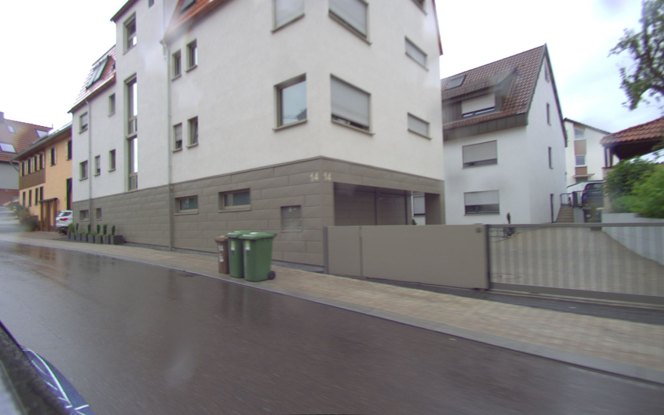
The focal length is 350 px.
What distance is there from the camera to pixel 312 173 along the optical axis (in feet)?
29.6

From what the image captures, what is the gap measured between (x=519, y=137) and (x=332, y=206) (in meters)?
14.9

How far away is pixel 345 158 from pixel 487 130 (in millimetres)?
13865

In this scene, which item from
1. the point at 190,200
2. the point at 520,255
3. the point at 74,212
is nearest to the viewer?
the point at 520,255

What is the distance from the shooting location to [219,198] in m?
11.8

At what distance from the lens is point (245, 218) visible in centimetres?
1081

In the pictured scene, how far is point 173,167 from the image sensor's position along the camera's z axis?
45.2ft

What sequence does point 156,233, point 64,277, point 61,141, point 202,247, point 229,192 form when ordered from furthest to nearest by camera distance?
point 61,141 > point 156,233 > point 202,247 > point 229,192 > point 64,277

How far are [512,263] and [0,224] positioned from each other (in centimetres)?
3505

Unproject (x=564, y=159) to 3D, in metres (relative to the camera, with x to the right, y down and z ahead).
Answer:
(17.11, -3.29, 24.79)

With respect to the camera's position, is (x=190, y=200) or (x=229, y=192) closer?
(x=229, y=192)

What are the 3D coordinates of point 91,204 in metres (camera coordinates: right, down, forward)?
(-13.61, -0.08, 19.92)

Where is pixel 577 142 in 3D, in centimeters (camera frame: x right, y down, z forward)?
(2671, -664, 3676)

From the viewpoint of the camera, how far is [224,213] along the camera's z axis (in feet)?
37.8

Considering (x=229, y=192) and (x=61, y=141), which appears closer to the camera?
(x=229, y=192)

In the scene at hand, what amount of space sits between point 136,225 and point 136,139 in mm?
3871

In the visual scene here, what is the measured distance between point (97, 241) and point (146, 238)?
4.50 meters

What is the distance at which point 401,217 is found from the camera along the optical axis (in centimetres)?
1564

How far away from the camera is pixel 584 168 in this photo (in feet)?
119

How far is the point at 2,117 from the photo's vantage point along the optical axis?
4060 cm

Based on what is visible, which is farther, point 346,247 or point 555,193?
point 555,193

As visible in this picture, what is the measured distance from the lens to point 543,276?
7667 millimetres

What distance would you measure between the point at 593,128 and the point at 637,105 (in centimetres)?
2979
